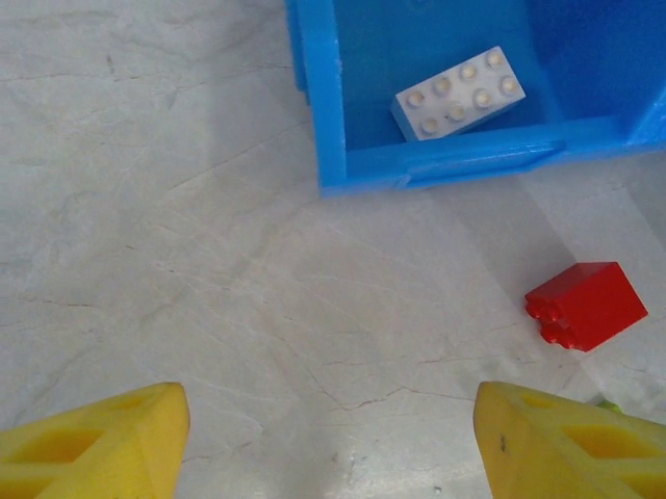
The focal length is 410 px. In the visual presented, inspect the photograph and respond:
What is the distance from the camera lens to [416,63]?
9.35 inches

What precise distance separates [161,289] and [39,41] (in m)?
0.163

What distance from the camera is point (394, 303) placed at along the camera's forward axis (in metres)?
0.234

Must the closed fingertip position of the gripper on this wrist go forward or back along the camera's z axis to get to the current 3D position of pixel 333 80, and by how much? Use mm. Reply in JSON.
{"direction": "forward", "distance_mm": 45}

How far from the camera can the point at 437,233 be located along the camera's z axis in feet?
0.775

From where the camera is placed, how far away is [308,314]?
232 mm

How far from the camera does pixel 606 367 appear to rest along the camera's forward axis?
0.234 meters

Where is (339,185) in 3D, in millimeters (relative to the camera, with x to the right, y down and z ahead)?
(6, -29, 182)

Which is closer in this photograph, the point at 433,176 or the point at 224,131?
the point at 433,176

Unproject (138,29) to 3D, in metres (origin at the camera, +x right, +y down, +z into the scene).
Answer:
(-0.111, -0.130, 0.238)

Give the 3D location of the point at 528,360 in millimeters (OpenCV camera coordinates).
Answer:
(116, 63, 234)

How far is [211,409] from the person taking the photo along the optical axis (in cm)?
22.8

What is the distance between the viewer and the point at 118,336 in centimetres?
22.9

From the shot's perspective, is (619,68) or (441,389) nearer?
(619,68)

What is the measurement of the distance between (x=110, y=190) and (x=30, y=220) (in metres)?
0.048

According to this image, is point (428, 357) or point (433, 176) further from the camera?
point (428, 357)

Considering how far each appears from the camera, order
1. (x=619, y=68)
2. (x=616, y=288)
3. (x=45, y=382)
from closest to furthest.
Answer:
(x=619, y=68), (x=616, y=288), (x=45, y=382)

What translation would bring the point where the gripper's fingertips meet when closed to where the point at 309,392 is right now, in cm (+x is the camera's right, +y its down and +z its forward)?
(-1.1, 4.5, 13.7)

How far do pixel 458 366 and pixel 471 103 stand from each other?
14.6 cm

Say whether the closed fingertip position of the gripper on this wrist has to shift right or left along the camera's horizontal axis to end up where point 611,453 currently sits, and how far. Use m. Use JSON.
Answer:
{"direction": "right", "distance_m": 0.048}

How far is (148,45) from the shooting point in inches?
9.36

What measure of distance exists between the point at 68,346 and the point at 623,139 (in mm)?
302

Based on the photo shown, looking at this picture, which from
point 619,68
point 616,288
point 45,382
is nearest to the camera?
point 619,68

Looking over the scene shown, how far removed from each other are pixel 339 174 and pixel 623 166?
0.184 m

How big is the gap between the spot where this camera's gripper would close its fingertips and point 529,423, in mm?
41

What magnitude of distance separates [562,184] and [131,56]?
264 millimetres

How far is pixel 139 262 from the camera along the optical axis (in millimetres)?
231
